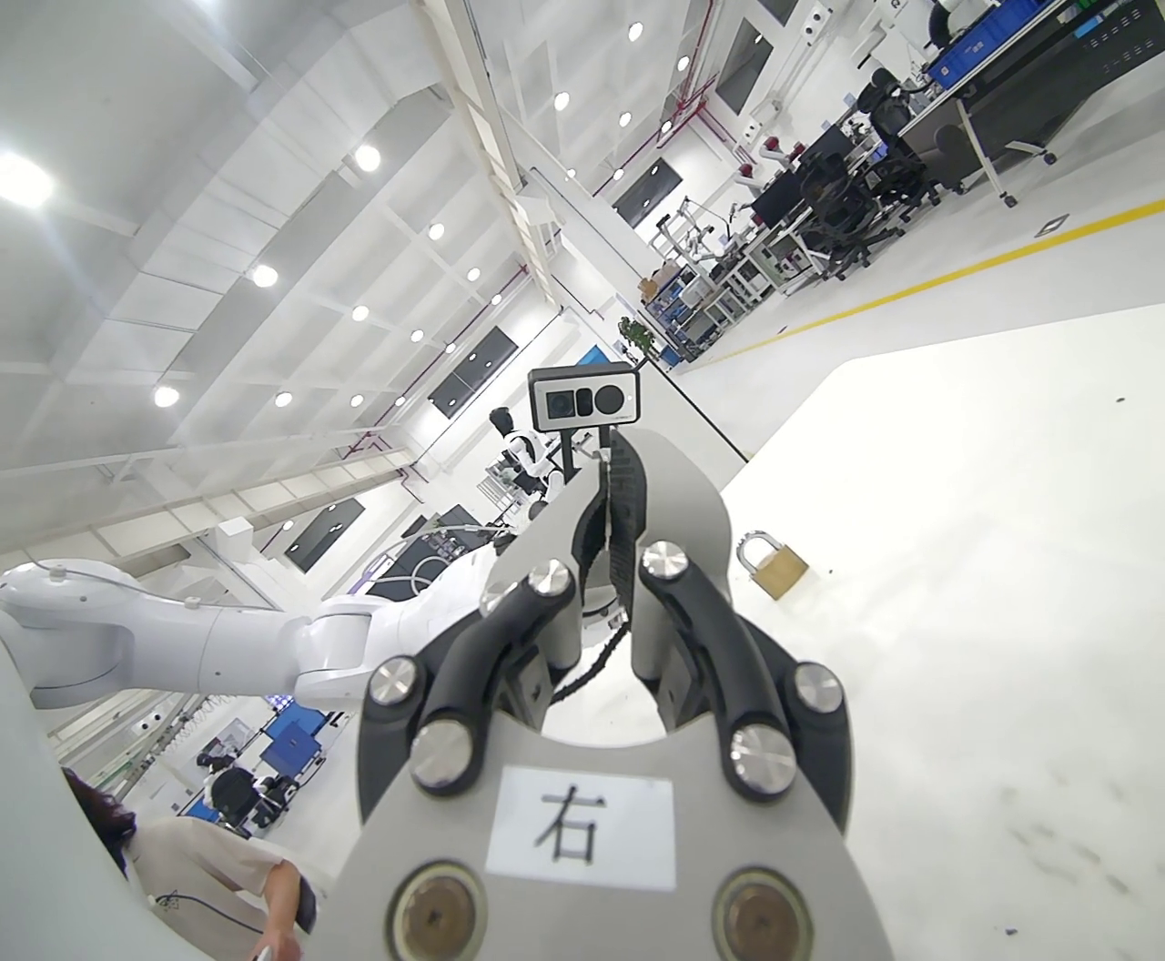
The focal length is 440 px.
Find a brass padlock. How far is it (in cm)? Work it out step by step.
Position in the image: (783, 569)
Endpoints: (751, 577), (784, 544)
Apparent size = sqrt((784 - 751)^2 + (577 - 544)^2) = 47 px
Actual size ≈ 4.2 cm
Depth = focal length * actual size / apparent size = 440 * 4.2 / 47 = 39.3 cm
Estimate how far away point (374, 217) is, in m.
4.091
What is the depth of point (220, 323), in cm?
352.3
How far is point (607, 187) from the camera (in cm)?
650.4
